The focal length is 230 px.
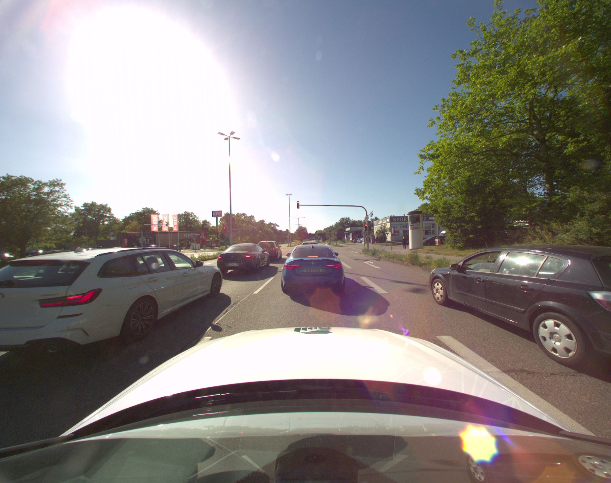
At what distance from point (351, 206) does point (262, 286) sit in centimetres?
2034

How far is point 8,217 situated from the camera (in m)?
18.7

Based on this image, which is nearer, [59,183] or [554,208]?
[554,208]

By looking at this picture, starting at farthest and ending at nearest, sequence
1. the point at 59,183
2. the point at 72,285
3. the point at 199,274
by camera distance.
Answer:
1. the point at 59,183
2. the point at 199,274
3. the point at 72,285

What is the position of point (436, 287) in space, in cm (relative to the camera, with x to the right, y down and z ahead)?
(308, 114, 555)

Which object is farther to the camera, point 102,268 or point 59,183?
point 59,183

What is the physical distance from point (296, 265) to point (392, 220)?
54549mm

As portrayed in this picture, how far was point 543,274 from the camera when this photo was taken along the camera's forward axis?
316cm

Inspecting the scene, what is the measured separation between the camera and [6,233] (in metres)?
19.8

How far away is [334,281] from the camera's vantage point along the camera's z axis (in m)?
6.20

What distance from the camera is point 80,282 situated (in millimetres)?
2934

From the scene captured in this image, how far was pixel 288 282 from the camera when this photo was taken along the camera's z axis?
6191 mm

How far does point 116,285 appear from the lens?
3.30m

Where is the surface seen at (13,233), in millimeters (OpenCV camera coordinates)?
(-25219, -588, 19425)

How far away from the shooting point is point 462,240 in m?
16.3

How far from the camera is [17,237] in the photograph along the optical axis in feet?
66.6

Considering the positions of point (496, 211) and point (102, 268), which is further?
point (496, 211)

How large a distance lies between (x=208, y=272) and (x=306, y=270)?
2614 millimetres

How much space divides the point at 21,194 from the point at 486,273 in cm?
3423

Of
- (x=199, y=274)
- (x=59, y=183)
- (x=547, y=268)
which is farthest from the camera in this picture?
(x=59, y=183)

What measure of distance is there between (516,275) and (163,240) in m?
83.2

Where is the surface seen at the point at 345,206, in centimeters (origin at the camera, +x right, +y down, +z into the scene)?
(416, -382, 2628)

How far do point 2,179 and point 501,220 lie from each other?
3934 cm
